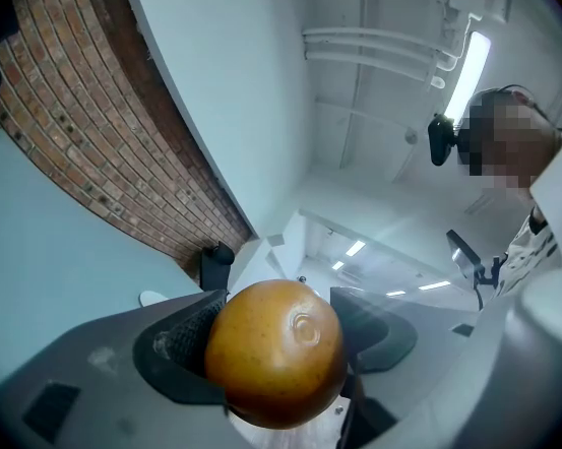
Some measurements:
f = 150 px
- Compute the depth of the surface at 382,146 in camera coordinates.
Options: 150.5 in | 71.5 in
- 71.5 in
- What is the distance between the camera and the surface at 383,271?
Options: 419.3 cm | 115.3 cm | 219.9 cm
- 419.3 cm
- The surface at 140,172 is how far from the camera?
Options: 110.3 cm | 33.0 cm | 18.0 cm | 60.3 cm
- 60.3 cm
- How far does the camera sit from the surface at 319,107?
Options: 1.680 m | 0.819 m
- 1.680 m
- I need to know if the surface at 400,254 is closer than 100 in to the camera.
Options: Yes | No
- Yes
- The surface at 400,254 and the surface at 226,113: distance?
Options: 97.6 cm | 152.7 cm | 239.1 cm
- 239.1 cm
